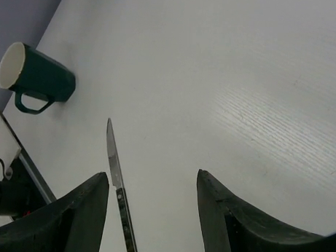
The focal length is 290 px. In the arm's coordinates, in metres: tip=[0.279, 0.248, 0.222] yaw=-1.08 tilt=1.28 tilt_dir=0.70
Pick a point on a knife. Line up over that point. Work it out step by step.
Knife: at (120, 202)
Where the gripper would land: (263, 209)
Gap right in the picture ~ -0.197 m
Gap up in the picture ~ 0.021 m
Picture right, in the arm's axes = (cos(yaw), sin(yaw)) = (cos(-1.08), sin(-1.08)) = (0.471, -0.882)
Picture up, in the arm's axes = (-sin(yaw), cos(yaw)) = (0.882, 0.471)
Move = gap right * picture right + gap up * picture up = -0.197 * (0.471, -0.882) + 0.021 * (0.882, 0.471) = (-0.074, 0.184) m
Goal = tip + move = (0.279, 0.248) + (-0.074, 0.184) = (0.205, 0.432) m
Length of the move = sqrt((-0.074)**2 + 0.184**2) = 0.198 m
Lined up to begin with (within 0.02 m)? 0.198 >= 0.02, so no
